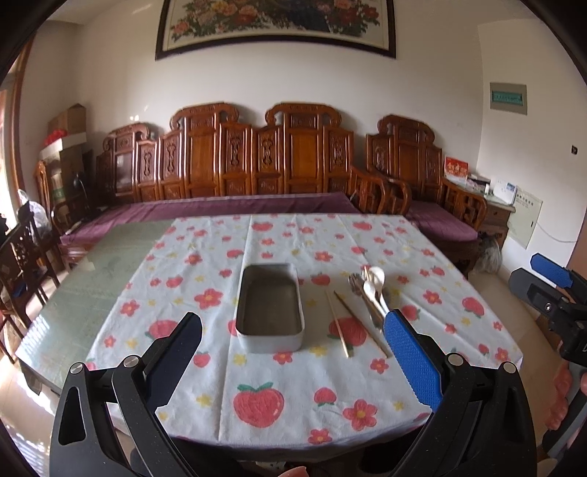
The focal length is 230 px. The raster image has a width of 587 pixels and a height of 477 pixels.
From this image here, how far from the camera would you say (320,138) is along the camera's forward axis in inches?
54.92

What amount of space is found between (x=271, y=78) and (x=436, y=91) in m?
1.34

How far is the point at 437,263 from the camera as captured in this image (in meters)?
0.64

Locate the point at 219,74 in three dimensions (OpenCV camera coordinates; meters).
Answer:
(-0.514, -1.233, 1.169)

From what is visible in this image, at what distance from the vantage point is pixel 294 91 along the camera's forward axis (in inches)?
50.52

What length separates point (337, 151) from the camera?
1435 mm

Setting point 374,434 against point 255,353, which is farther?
point 255,353

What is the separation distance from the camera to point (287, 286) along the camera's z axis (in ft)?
1.77

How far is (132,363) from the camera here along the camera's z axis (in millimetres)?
61

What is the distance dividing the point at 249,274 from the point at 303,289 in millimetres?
135

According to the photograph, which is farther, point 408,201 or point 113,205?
point 113,205

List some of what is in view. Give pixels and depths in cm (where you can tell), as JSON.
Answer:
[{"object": "strawberry-print cloth", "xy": [286, 389], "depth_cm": 31.7}, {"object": "green glass table", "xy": [92, 279]}, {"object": "empty rectangular metal tin", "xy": [270, 306], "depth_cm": 48.0}]

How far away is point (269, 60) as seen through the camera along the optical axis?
45.28 inches

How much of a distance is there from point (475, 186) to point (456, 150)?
360 mm

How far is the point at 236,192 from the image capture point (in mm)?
1479

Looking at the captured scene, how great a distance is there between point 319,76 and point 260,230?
4.134 ft

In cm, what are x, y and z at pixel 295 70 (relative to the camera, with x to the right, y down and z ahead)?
(1.9, -123.9, 120.1)

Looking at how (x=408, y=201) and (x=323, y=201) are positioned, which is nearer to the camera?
(x=408, y=201)
